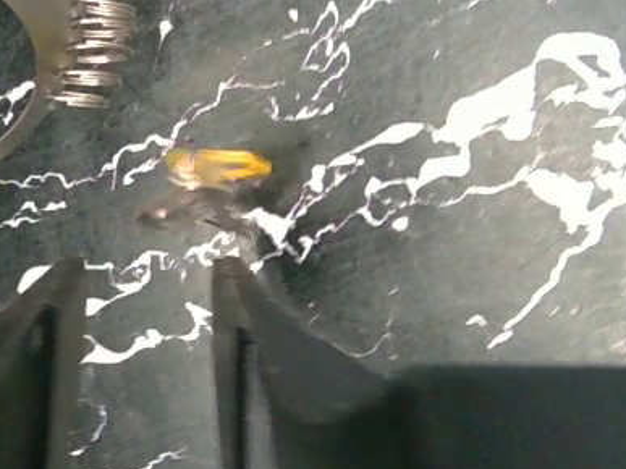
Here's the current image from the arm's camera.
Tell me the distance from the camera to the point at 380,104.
8.5 inches
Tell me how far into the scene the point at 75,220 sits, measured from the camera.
9.3 inches
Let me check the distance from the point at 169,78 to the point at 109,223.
2.1 inches
